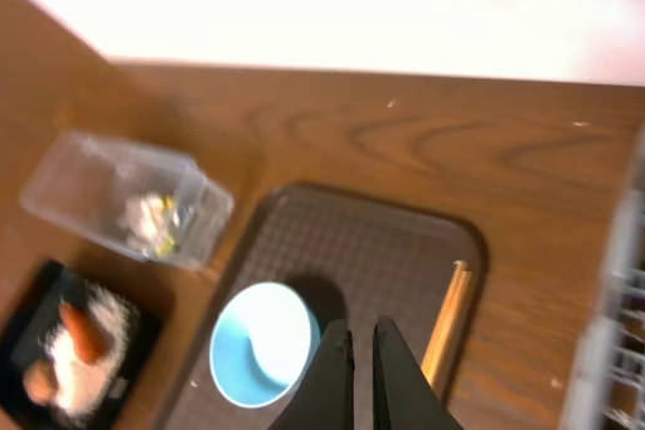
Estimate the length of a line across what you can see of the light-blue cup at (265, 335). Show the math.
True size ≈ 12.3 cm
Endpoints: (232, 403), (290, 288)
Size in the image = √((290 − 232)² + (403 − 288)²) = 129 px
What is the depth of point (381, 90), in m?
0.555
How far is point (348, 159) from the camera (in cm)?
52.7
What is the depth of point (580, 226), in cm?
38.6
